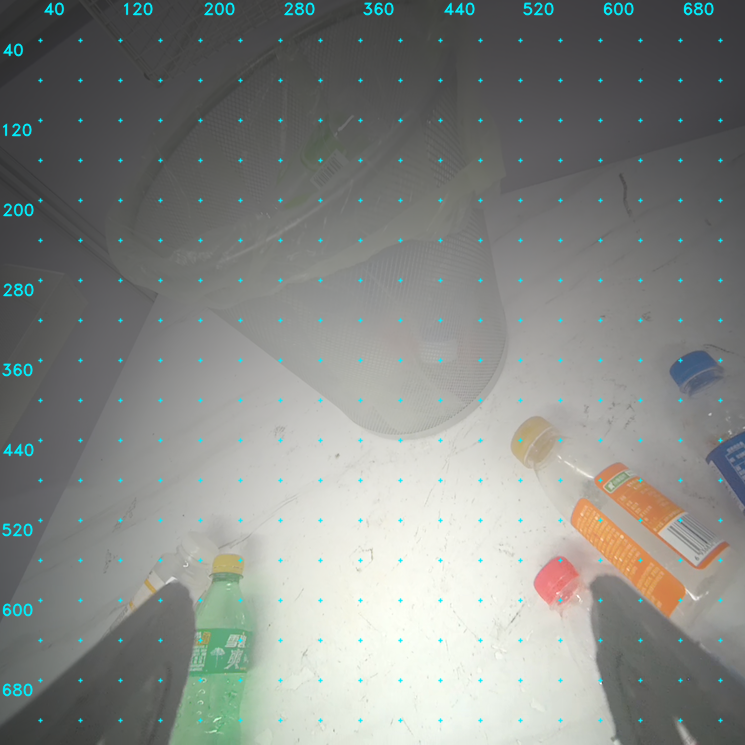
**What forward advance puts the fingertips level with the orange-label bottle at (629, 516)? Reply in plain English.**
Roughly 14.0cm ahead of the tips.

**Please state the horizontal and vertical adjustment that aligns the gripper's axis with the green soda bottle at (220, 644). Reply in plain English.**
Approximately 14.2cm to the left and 28.3cm down.

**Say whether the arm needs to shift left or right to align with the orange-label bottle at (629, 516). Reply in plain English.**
Right.

